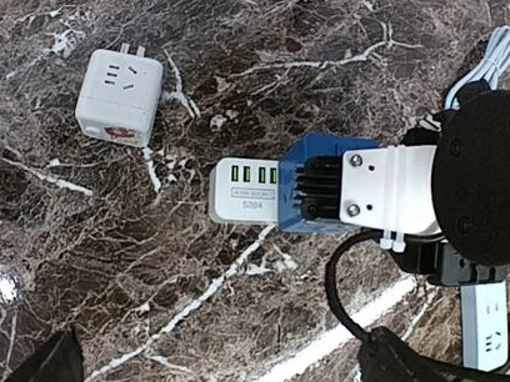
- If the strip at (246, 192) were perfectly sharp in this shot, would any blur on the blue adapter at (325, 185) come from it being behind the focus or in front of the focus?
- In front of the focus.
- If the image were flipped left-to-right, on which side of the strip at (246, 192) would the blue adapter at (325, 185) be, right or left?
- Left.
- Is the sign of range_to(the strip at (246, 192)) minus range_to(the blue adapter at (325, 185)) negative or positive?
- Positive.
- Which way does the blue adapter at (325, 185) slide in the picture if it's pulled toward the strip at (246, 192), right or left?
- Left.
